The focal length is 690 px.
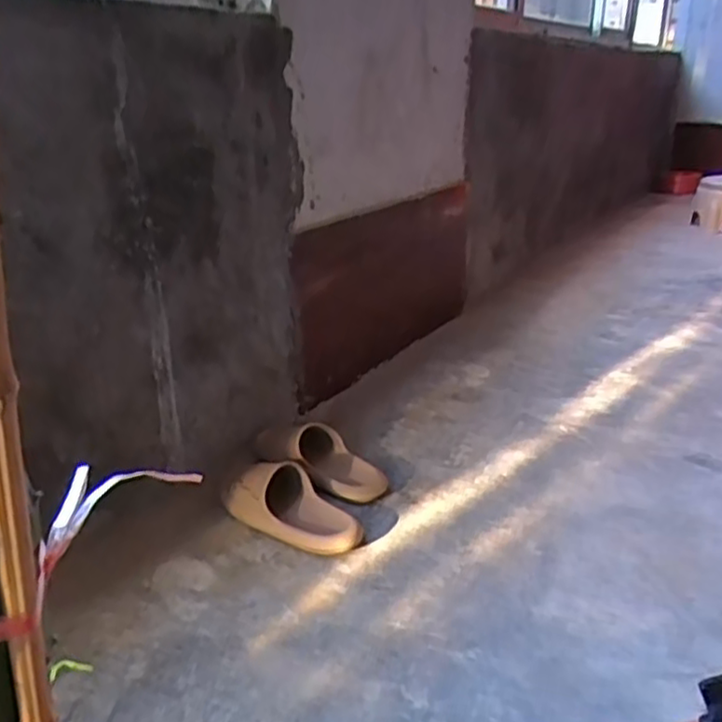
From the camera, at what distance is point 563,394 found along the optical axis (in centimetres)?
150.3

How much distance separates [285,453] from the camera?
121.3cm

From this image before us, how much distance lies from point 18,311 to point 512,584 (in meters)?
0.751

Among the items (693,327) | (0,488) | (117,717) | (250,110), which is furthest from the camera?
(693,327)

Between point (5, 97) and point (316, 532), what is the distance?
699mm

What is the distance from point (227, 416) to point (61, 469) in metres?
0.316

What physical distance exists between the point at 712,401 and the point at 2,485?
1.512 meters

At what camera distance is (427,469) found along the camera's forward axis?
4.038ft

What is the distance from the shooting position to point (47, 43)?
0.782m

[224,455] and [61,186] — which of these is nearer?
[61,186]

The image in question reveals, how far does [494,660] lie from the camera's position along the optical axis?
0.850m

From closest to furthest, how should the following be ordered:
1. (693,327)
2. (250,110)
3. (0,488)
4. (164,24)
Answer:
(0,488) < (164,24) < (250,110) < (693,327)

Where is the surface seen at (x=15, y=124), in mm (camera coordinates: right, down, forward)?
(-398, -272, 792)

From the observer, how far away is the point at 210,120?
97.9 cm

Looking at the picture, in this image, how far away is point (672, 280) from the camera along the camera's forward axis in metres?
2.314

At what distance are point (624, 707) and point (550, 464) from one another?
0.512 metres

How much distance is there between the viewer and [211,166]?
40.14 inches

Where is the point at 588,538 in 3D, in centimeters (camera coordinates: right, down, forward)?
(35.0, 27.4, 105.9)

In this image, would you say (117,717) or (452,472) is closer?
(117,717)

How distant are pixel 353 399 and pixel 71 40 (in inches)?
33.81

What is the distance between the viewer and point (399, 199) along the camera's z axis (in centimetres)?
155.5

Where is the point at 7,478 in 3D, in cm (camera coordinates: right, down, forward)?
(-13.3, 4.4, 25.8)

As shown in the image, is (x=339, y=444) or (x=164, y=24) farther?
(x=339, y=444)
